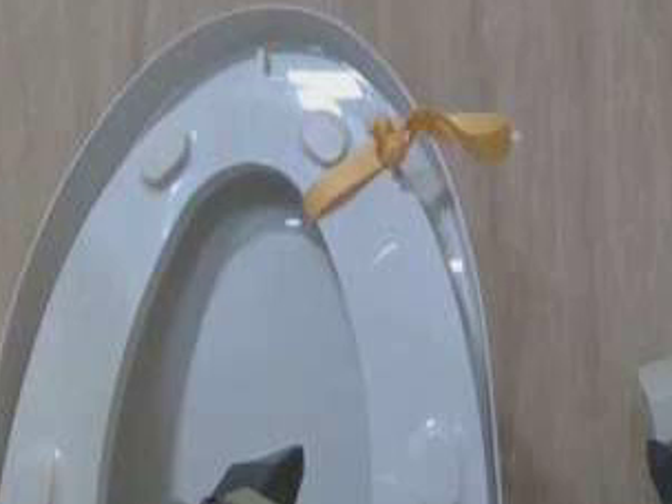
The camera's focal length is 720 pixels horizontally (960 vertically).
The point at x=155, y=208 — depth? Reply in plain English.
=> Along the camera's viewing axis, the point at x=155, y=208 is 0.584 m out.
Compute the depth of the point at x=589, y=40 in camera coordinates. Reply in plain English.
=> The depth of the point at x=589, y=40 is 0.762 m.
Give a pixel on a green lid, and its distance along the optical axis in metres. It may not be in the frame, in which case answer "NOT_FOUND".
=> NOT_FOUND
